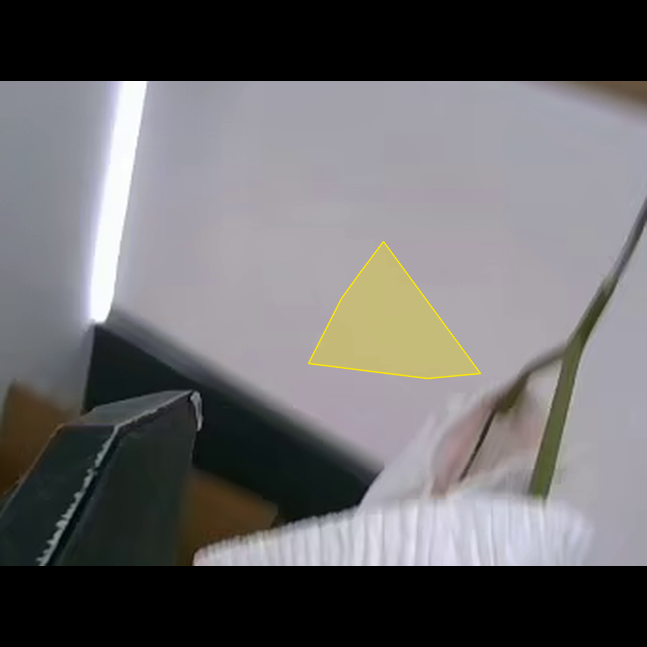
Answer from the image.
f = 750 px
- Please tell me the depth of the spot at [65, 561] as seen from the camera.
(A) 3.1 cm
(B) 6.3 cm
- (B)
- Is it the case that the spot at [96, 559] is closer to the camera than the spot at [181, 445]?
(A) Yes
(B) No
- (A)
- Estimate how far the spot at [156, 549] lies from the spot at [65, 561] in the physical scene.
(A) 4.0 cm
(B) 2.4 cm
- (B)
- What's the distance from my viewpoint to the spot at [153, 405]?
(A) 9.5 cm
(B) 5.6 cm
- (A)
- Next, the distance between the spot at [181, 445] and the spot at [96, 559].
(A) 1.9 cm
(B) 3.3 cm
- (B)
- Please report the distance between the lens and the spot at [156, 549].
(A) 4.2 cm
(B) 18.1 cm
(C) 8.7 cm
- (C)
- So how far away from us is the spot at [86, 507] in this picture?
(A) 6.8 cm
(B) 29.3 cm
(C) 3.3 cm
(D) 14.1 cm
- (A)
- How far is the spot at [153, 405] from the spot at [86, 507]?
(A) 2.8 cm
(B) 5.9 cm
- (A)
